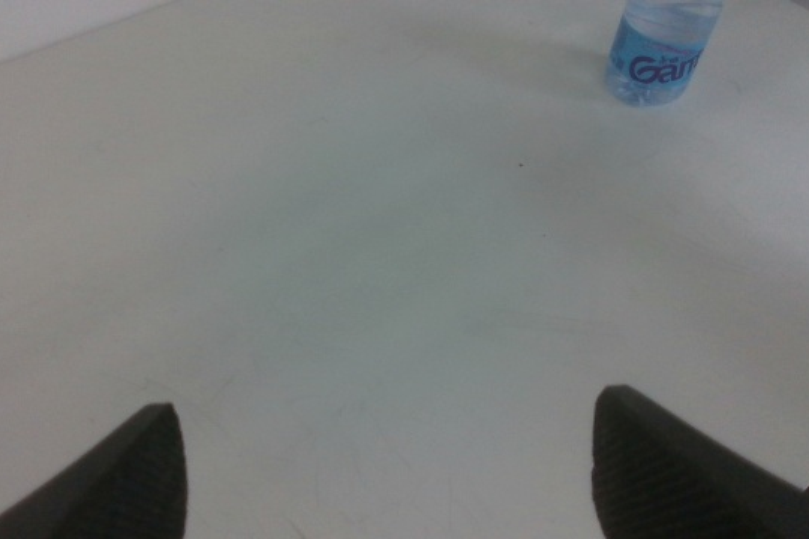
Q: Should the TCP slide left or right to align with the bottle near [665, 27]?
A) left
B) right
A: B
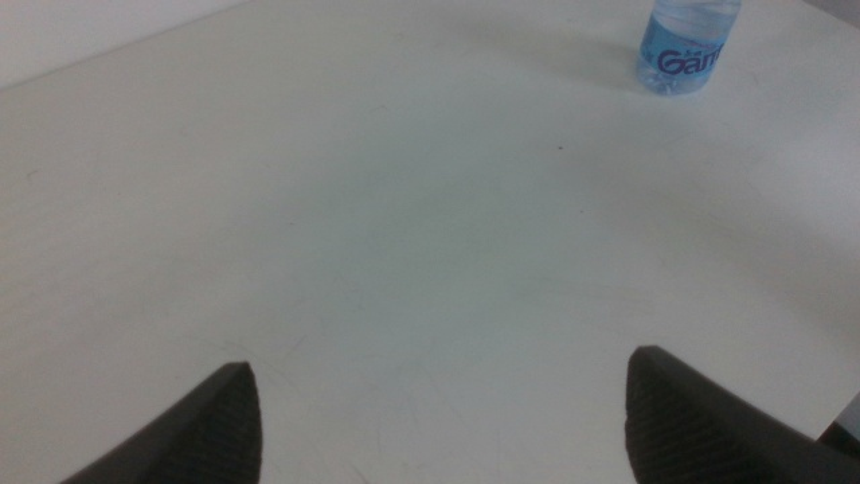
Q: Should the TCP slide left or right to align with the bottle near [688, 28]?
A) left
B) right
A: B
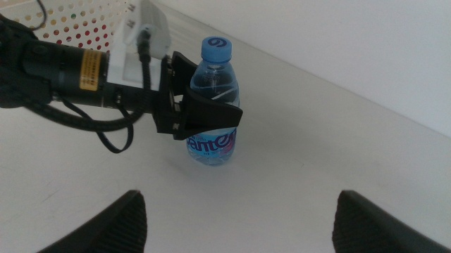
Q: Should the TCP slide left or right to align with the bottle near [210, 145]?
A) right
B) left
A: B
